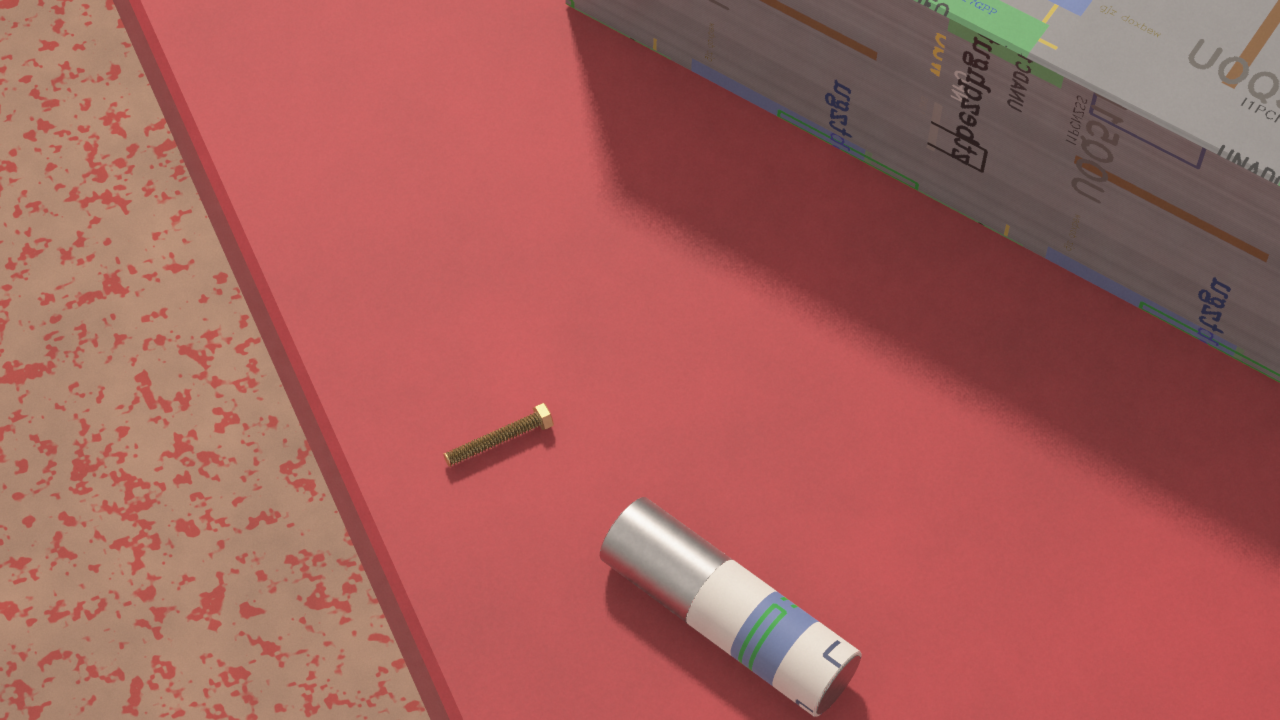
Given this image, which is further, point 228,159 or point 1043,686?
point 228,159

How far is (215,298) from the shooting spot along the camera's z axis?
5.373ft

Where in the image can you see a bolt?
(501, 435)

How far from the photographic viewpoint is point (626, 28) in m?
0.57

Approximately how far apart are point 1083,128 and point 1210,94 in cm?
2.4

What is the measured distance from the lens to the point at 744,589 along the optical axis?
0.49 meters

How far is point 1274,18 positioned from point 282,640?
108.4 centimetres

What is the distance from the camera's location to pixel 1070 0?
0.51m

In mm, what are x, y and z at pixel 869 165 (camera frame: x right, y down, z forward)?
(47, -40, 557)

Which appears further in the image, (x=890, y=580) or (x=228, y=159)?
(x=228, y=159)

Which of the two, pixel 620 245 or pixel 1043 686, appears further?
pixel 620 245

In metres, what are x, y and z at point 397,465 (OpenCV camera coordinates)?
(-0.046, 0.020, 0.518)

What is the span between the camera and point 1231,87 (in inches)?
19.56

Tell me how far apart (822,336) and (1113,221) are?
0.06 metres

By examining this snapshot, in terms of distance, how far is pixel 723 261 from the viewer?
21.40 inches

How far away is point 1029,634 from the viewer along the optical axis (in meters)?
0.50

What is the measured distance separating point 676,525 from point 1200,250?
11.2 cm

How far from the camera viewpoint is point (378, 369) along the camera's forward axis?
52.9cm
